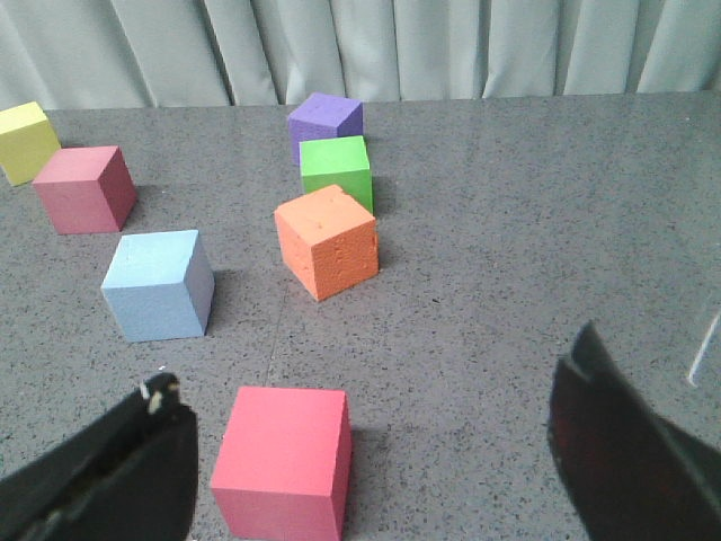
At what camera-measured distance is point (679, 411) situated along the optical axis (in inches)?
14.19

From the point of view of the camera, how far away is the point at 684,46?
0.656 meters

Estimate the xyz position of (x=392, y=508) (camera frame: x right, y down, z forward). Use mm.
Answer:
(21, 146, 324)

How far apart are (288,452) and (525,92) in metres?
0.579

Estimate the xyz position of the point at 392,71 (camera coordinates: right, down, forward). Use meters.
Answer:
(0.045, -0.234, 0.700)

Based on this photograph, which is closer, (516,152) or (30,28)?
(516,152)

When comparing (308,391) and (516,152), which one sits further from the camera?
(516,152)

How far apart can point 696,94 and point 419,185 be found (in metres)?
0.390

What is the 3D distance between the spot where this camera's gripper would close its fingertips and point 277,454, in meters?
0.190

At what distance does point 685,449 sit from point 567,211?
0.476 metres

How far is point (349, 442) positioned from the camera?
1.098 ft

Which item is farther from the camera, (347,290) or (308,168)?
(308,168)

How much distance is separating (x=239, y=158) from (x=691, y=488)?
60.5 cm

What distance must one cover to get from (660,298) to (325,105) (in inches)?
14.33

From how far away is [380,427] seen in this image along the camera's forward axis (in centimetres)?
36.4

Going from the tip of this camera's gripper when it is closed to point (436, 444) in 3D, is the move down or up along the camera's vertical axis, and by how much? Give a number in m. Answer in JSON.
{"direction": "down", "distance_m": 0.086}

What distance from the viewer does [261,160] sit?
2.057 ft

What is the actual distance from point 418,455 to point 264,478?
4.32 inches

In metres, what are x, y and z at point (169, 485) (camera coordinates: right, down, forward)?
(-0.035, 0.043, 0.105)

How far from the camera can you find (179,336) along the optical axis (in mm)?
431

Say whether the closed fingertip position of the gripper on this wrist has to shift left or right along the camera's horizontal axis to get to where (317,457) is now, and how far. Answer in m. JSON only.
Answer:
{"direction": "left", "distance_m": 0.023}

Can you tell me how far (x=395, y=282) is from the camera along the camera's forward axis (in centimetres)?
46.5

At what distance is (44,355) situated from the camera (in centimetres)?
42.7

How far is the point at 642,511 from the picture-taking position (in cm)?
8.2

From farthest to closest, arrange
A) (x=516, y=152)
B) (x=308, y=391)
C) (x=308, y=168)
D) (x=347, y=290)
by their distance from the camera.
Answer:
(x=516, y=152) > (x=308, y=168) > (x=347, y=290) > (x=308, y=391)

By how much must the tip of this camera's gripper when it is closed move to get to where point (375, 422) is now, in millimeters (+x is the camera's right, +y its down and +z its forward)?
(9, 77, 250)

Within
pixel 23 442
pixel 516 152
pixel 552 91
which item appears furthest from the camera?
pixel 552 91
